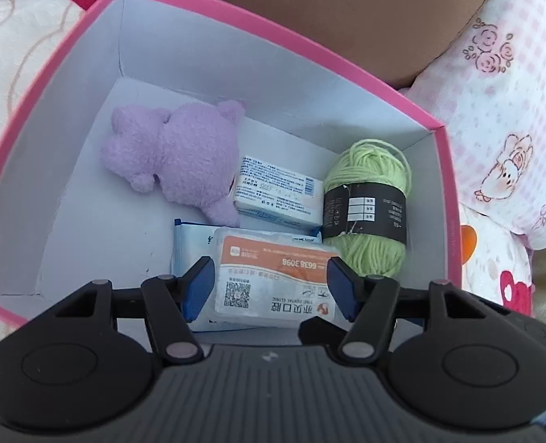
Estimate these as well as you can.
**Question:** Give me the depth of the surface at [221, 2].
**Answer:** 15.1 cm

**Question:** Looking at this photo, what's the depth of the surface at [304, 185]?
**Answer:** 25.1 cm

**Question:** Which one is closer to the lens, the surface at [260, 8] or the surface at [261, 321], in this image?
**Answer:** The surface at [261, 321]

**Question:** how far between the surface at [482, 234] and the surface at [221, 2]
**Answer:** 49.6 cm

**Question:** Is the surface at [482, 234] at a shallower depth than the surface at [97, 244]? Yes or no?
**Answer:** No

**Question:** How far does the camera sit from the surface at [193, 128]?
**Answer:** 19.9 cm

